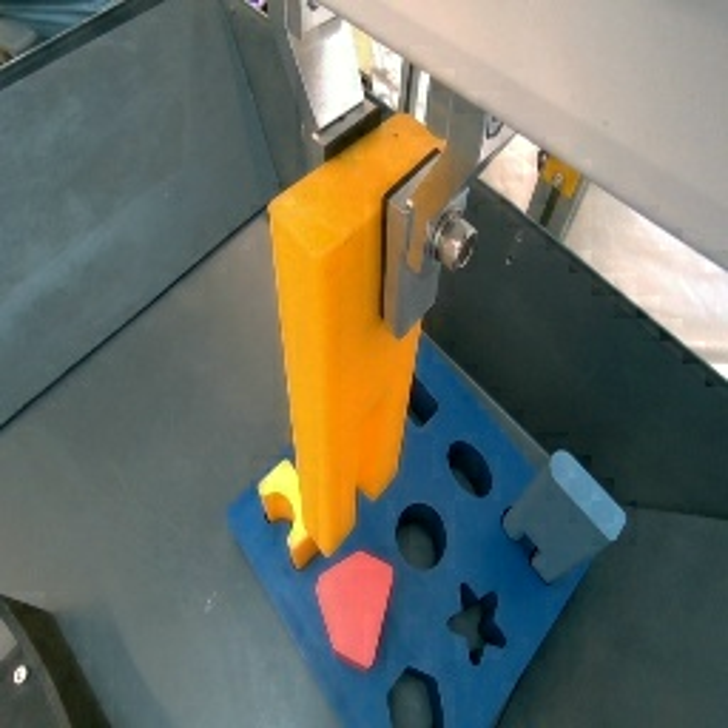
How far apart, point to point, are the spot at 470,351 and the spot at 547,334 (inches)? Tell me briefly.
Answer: I get 3.5 inches.
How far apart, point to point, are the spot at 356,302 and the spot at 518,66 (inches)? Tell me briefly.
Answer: I get 2.8 inches.
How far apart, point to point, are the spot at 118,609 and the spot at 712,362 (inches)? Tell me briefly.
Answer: I get 21.7 inches.
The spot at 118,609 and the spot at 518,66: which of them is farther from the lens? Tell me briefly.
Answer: My answer is the spot at 118,609.
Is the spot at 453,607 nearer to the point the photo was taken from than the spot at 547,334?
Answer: yes
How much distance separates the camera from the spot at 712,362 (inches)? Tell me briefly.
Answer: It's roughly 15.3 inches from the lens.
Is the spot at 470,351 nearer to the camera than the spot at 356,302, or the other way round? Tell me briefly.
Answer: The spot at 356,302, I think.
